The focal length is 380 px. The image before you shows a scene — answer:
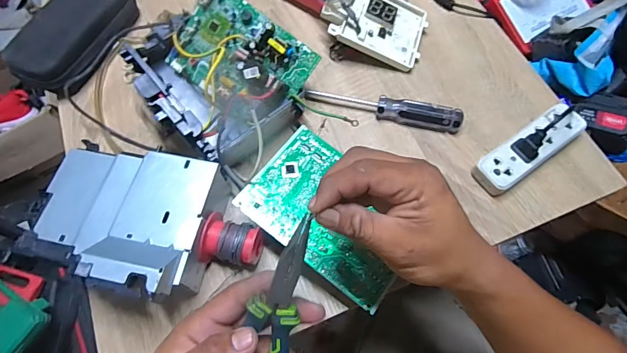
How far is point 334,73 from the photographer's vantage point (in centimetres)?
51.2

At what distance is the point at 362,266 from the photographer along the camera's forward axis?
37.5 cm

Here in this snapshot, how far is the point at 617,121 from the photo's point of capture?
728mm

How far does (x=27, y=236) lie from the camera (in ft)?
1.261

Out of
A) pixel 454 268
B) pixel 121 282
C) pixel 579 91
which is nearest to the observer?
pixel 454 268

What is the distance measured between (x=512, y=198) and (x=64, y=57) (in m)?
0.580

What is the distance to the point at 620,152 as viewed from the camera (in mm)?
752

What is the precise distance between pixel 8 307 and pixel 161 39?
0.739 m

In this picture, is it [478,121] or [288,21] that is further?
[288,21]

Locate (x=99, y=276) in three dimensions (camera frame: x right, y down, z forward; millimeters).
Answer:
(-179, 84, 322)

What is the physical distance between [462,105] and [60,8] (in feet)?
1.769

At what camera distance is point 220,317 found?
0.284m

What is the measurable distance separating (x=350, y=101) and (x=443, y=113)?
115mm

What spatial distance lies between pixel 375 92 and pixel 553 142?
8.44 inches

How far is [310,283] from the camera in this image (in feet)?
1.340

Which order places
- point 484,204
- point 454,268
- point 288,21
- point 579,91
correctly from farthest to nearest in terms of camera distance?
point 579,91, point 288,21, point 484,204, point 454,268

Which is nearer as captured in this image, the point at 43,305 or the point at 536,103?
the point at 536,103

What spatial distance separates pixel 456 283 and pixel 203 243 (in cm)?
23.5

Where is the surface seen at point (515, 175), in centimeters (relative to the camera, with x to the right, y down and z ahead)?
(22.3, -0.2, 42.5)

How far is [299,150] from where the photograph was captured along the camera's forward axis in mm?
414

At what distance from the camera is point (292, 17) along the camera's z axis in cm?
55.5

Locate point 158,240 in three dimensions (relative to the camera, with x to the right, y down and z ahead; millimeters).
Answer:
(-145, 60, 362)

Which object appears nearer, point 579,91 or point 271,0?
point 271,0
